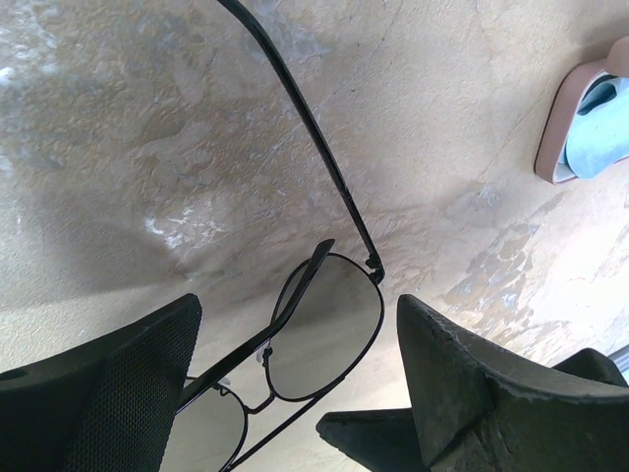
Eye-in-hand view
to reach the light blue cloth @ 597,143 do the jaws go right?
yes
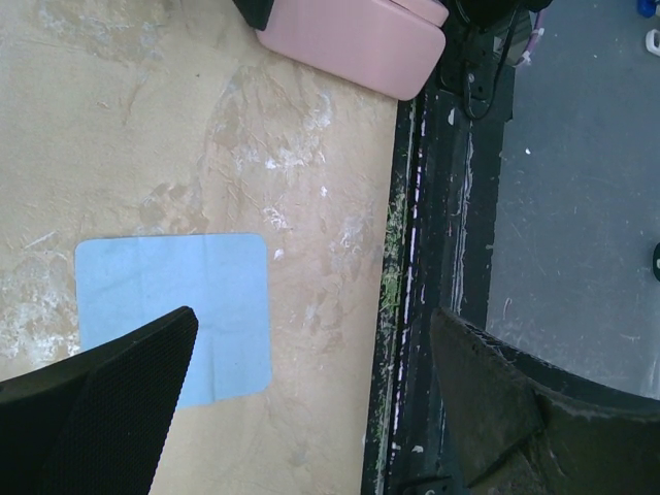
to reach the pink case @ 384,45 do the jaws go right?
yes
